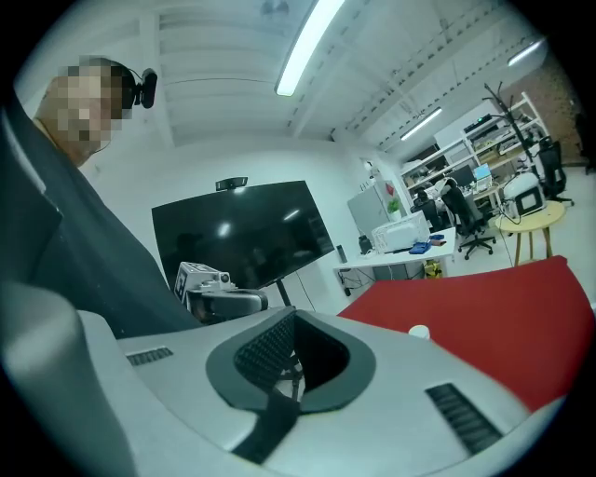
Seen from the camera, which is farther off, the spot at (349, 292) or the spot at (313, 156)? Reply in plain English. It's the spot at (313, 156).
Looking at this photo, is the spot at (339, 270) or the spot at (182, 196) farther from where the picture was taken? Reply in plain English. The spot at (339, 270), I'd say.
I want to know how far the spot at (178, 285) is from the camera. Reply in plain English. Its depth is about 0.22 m.
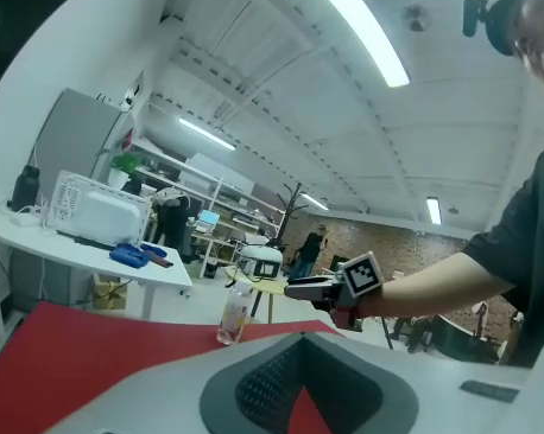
Seen from the camera, which is farther off, the spot at (356, 135) or the spot at (361, 248)? Reply in plain English. It's the spot at (361, 248).
Looking at this photo, is the spot at (405, 211) or the spot at (419, 182) farther from where the picture was taken? Reply in plain English. The spot at (405, 211), I'd say.
I want to know how far the spot at (446, 327) is from the camera. Reply in plain English. Its depth is about 2.15 m.
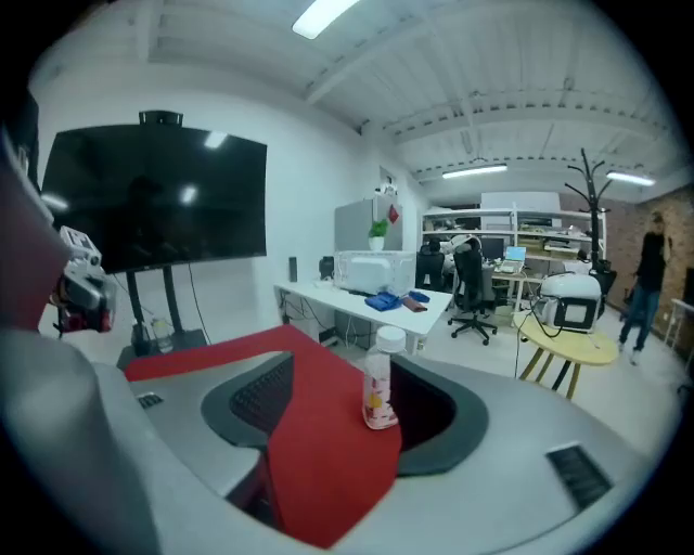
Seen from the camera, which is farther off, the spot at (226, 358) or the spot at (293, 247)? Reply in plain English. It's the spot at (293, 247).
Looking at this photo, is the spot at (231, 242) or the spot at (399, 150) farther from where the picture was taken? Reply in plain English. The spot at (399, 150), I'd say.
I want to know how far the spot at (319, 422) is from the camera. Reply in plain English. Its depth is about 0.24 m.
